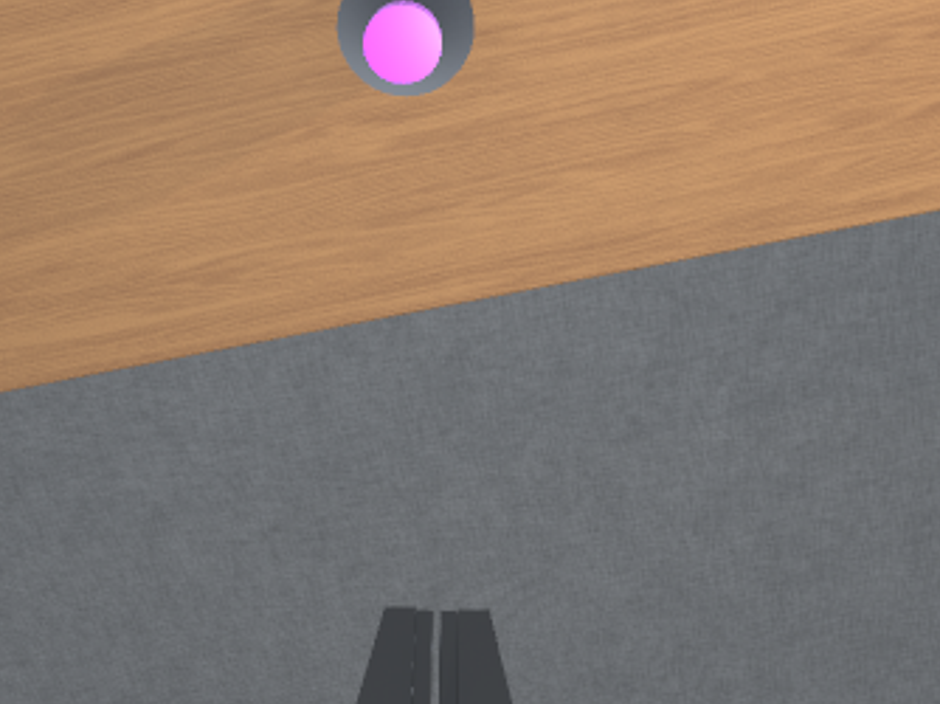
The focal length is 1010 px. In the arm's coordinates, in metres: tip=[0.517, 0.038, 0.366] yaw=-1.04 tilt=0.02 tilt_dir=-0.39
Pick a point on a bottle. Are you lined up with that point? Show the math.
Bottle: pixel (406, 21)
Spot straight below the gripper: (436, 57)
Offset right in the image ≈ -0.012 m
Offset up in the image ≈ 0.038 m
Image right, in the arm's axes = (cos(yaw), sin(yaw)) = (cos(-1.04), sin(-1.04)) = (0.506, -0.862)
Image up, in the arm's axes = (-sin(yaw), cos(yaw)) = (0.862, 0.506)
Move = offset right · image right + offset up · image up = -0.012 · (0.506, -0.862) + 0.038 · (0.862, 0.506) = (0.027, 0.030) m
Goal = tip + move = (0.517, 0.038) + (0.027, 0.030) = (0.544, 0.068) m
Distance to move = √(0.027² + 0.030²) = 0.040 m
Lined up (within 0.02 m)? 0.040 ≥ 0.02, so no
